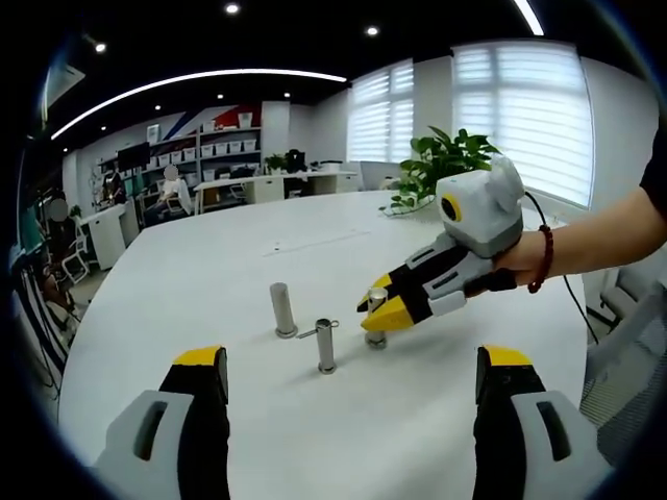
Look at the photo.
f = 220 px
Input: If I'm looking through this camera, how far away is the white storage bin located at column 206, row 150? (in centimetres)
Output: 385.6
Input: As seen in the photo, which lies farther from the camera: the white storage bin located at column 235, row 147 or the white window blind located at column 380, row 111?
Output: white storage bin
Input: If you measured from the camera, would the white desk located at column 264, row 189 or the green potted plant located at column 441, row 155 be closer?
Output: green potted plant
